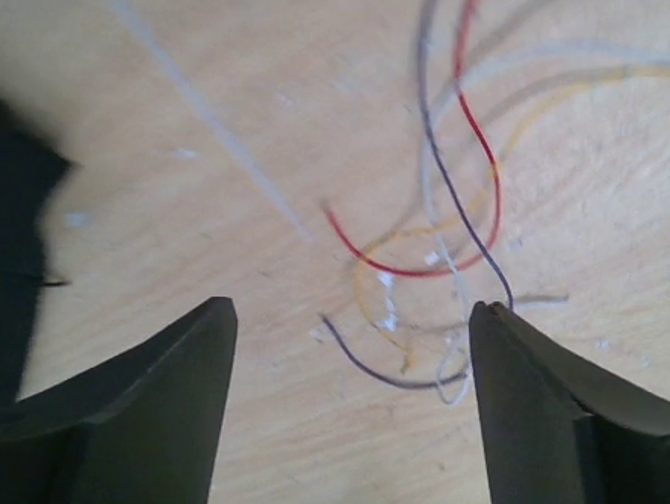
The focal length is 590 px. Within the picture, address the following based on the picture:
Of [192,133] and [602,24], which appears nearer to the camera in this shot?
[602,24]

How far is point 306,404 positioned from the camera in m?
0.348

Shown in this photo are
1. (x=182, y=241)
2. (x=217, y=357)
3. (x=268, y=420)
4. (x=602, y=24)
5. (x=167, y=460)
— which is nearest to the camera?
(x=167, y=460)

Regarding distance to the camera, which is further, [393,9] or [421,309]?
[421,309]

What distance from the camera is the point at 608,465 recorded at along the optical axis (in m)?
0.066

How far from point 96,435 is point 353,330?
9.77 inches

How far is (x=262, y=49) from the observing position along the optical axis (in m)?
0.240

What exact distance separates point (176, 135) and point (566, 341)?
0.729ft

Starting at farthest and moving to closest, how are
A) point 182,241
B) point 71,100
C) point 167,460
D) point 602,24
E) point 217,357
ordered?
point 182,241 → point 71,100 → point 602,24 → point 217,357 → point 167,460

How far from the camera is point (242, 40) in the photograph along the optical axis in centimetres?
23.8

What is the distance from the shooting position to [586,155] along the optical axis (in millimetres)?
255

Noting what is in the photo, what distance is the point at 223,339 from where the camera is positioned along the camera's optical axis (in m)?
0.137

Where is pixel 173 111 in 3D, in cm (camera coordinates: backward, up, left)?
(-25.6, 6.1, 7.0)

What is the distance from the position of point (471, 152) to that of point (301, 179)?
0.076 metres

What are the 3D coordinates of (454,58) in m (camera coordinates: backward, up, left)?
(-0.237, 0.078, -0.048)

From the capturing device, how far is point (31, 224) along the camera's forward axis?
27.3 cm

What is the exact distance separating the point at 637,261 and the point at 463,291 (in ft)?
0.278

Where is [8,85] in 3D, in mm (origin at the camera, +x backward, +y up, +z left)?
(-254, 71, 140)

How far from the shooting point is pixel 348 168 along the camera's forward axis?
0.266m

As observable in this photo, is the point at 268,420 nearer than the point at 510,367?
No

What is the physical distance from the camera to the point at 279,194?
0.901 ft

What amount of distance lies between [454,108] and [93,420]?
20.8 cm

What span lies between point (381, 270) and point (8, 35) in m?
0.192
